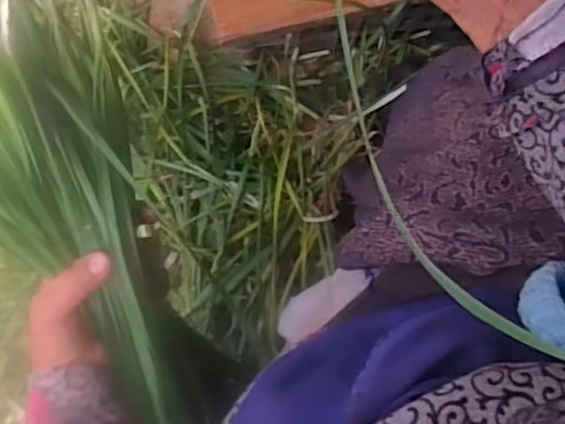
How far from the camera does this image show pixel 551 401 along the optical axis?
0.938 ft

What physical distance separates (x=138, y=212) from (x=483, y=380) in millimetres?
262

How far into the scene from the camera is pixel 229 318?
2.381ft

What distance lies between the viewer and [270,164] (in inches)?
30.25

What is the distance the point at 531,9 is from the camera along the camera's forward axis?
0.30 m

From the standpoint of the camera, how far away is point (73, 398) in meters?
0.46

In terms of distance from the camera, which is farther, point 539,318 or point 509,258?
point 509,258

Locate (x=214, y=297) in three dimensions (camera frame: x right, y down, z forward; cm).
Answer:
(-7.7, 9.5, 73.6)

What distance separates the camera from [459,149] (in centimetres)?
44.7

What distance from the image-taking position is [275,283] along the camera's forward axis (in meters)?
0.73

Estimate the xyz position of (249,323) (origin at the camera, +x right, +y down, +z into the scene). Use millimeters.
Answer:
(-36, 121, 720)

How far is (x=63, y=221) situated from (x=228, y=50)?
1.683 feet

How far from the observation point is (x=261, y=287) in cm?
73.1

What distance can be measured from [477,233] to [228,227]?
1.307ft

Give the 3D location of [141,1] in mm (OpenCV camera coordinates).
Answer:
(-212, -317, 924)

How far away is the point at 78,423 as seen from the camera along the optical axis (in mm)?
452

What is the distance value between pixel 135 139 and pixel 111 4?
0.24 meters

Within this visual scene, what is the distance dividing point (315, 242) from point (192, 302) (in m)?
0.15

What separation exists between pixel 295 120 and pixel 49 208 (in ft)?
1.44
